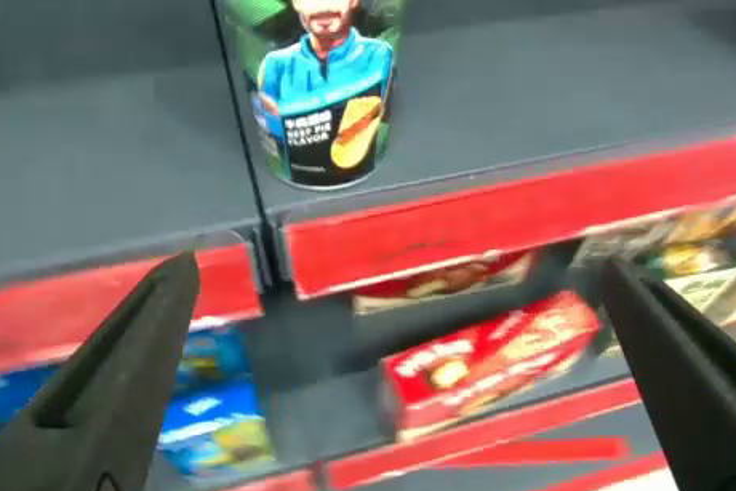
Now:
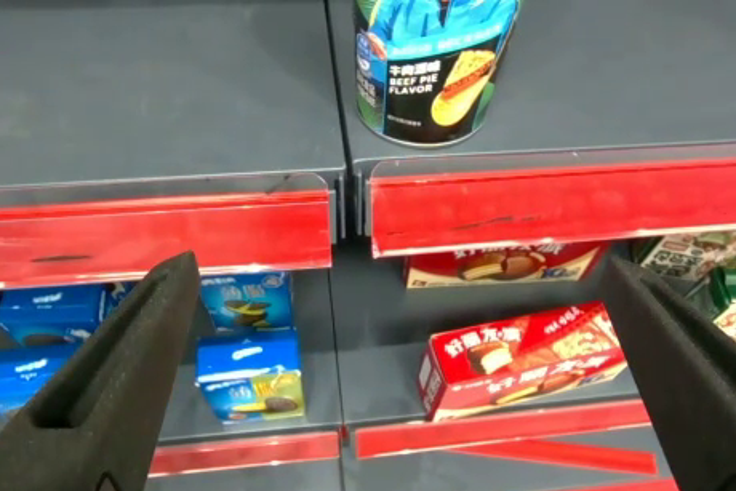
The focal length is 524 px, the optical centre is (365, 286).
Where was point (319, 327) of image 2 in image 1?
[276, 367]
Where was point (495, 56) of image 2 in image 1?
[381, 100]
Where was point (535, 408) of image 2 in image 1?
[499, 413]
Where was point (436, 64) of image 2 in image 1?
[326, 114]
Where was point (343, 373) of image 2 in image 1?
[307, 409]
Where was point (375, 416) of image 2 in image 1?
[343, 448]
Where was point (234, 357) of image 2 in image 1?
[193, 412]
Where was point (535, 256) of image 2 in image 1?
[474, 267]
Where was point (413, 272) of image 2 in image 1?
[360, 300]
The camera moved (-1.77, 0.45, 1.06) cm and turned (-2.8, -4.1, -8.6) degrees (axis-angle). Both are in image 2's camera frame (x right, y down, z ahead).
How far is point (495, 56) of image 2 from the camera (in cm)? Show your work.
Same point in image 1: (381, 100)
Lens distortion: small
With the camera's turn undone = (381, 100) rotated by (2.8, 4.1, 8.6) degrees = (450, 77)
Disparity in x = 450 − 495 = -45 px
Pixels from centre = 450 − 365 = 85 px
Depth = (focal length × move right − pixels from centre × move ahead) ÷ disparity = (524 × (-1.77) − 85 × 1.06) ÷ (-45) = (-927.48 − 90.1) ÷ (-45) = -1017.58 ÷ (-45) = 22.6 cm
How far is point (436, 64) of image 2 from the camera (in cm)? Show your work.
Same point in image 1: (326, 114)
Lens distortion: small
With the camera's turn undone = (326, 114) rotated by (2.8, 4.1, 8.6) degrees = (392, 84)
Disparity in x = 392 − 436 = -44 px
Pixels from centre = 392 − 365 = 27 px
Depth = (focal length × move right − pixels from centre × move ahead) ÷ disparity = (524 × (-1.77) − 27 × 1.06) ÷ (-44) = (-927.48 − 28.62) ÷ (-44) = -956.1 ÷ (-44) = 21.7 cm
